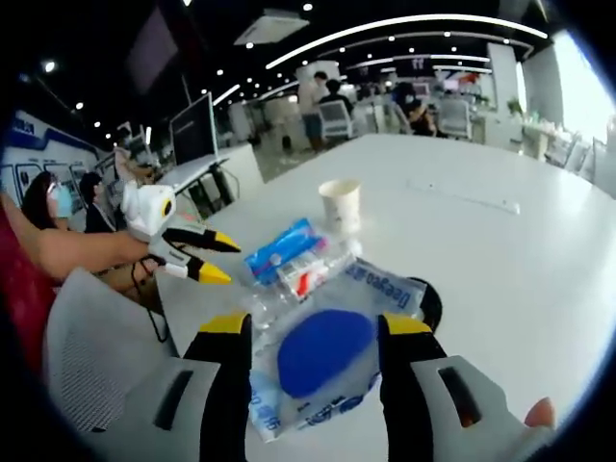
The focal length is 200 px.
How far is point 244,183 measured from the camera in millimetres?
2004

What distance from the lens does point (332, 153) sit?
850 mm

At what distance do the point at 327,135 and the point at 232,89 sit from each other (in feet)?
10.519

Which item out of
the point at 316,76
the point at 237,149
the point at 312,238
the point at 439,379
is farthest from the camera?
the point at 316,76

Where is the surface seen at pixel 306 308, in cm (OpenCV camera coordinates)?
(-0.6, 9.3, 22.2)

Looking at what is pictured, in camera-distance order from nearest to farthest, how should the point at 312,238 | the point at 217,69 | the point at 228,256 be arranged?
the point at 312,238 < the point at 228,256 < the point at 217,69

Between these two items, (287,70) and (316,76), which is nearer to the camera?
(316,76)

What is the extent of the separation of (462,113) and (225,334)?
3.159 m

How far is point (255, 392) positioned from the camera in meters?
0.151

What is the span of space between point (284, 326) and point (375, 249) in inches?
7.21

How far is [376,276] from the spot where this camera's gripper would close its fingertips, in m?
0.098

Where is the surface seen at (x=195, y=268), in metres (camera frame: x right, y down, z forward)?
(-0.157, 0.055, 0.242)

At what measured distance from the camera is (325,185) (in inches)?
14.34

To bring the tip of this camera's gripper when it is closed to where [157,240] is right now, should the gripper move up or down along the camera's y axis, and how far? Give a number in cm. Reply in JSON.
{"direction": "up", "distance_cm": 3.7}

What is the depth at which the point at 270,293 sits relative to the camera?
0.236 m

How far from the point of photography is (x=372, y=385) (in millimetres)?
130

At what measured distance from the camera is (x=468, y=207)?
1.096ft

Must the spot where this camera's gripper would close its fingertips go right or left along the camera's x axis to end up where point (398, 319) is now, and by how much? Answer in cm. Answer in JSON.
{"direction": "right", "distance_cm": 3.5}

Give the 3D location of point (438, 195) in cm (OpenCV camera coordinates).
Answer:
(28.4, -7.1, 39.4)

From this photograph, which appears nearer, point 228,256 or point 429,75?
point 228,256

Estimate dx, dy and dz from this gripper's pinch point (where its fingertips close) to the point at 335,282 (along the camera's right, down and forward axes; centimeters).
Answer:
(1.6, 0.9, 10.6)

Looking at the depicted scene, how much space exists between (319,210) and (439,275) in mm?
291

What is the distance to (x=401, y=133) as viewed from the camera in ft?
7.094

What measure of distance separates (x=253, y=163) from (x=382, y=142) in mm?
1510

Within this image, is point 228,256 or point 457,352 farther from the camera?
point 228,256

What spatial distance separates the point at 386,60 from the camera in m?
2.230

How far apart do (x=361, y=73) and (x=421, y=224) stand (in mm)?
3516
